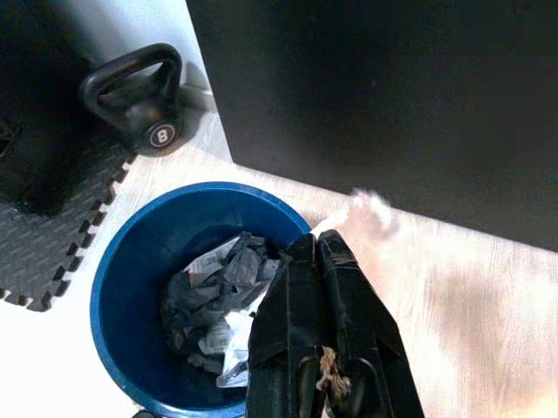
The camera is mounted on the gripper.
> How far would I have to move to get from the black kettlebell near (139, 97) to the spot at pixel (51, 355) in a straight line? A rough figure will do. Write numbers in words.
fifty-five centimetres
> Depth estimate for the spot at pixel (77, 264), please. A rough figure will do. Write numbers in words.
seventy-four centimetres
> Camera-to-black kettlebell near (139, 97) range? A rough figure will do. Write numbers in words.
seventy-five centimetres
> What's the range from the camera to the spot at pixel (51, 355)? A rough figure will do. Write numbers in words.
sixty-eight centimetres
